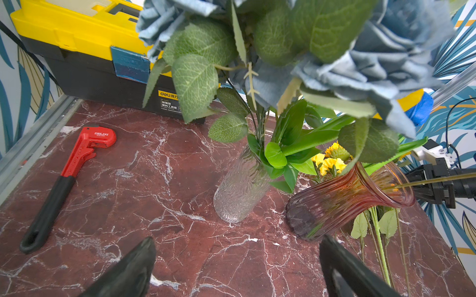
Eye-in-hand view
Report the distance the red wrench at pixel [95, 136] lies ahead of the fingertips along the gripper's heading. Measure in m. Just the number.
0.251

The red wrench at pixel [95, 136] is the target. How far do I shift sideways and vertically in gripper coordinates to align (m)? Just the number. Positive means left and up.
+0.291, -0.046

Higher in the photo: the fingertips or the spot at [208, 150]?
the spot at [208, 150]

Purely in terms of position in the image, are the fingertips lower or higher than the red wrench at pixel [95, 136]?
lower

